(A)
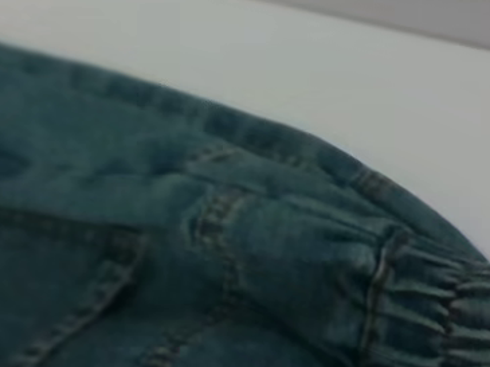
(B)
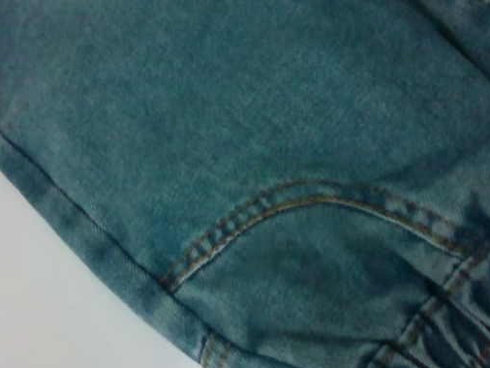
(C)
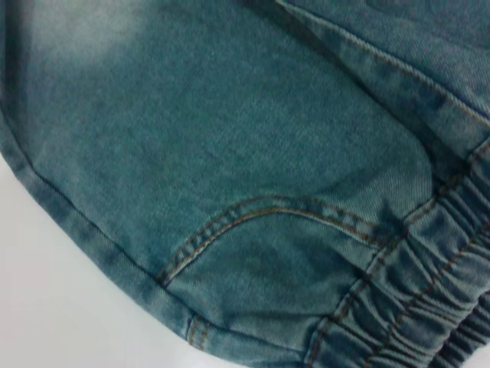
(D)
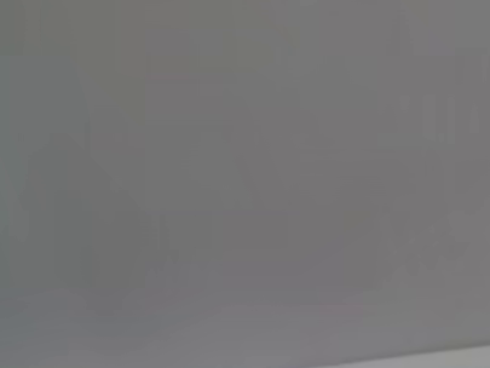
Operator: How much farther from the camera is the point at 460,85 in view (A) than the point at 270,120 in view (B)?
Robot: 4.0 inches
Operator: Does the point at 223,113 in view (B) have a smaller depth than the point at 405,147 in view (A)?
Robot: yes
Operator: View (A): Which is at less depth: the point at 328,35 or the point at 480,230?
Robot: the point at 480,230
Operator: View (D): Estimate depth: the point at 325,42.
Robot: approximately 11.5 inches
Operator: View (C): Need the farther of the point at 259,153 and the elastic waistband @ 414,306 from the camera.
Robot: the point at 259,153
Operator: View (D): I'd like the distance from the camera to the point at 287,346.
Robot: approximately 14.7 inches
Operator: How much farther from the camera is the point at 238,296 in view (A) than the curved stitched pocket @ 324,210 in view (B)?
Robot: 2.3 inches
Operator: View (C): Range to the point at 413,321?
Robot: approximately 8.3 inches
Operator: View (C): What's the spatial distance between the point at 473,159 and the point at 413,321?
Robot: approximately 3.1 inches
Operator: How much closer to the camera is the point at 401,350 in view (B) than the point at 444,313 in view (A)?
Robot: 1.7 inches
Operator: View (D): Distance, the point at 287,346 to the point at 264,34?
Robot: approximately 6.4 inches
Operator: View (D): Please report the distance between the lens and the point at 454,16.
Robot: approximately 10.9 inches
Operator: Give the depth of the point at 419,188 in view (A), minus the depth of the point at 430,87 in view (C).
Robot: 3.9 inches
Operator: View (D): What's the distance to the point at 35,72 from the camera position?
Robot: approximately 12.8 inches
